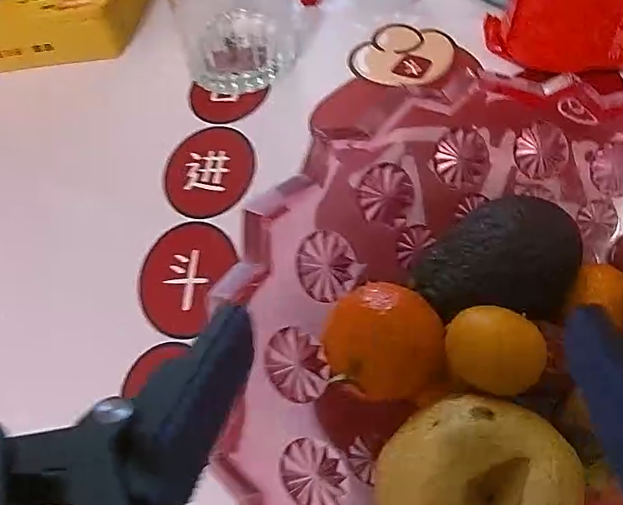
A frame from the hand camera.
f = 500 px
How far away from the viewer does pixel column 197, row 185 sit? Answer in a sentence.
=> The camera sees pixel column 197, row 185 at a depth of 28.0 centimetres.
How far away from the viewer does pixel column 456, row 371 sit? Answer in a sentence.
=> The camera sees pixel column 456, row 371 at a depth of 16.5 centimetres.
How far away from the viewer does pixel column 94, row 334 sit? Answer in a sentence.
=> The camera sees pixel column 94, row 334 at a depth of 24.2 centimetres.
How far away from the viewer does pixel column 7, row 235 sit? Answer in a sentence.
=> The camera sees pixel column 7, row 235 at a depth of 27.2 centimetres.
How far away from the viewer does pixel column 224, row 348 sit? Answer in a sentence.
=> The camera sees pixel column 224, row 348 at a depth of 9.9 centimetres.
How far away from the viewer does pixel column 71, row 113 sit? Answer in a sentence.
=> The camera sees pixel column 71, row 113 at a depth of 31.5 centimetres.
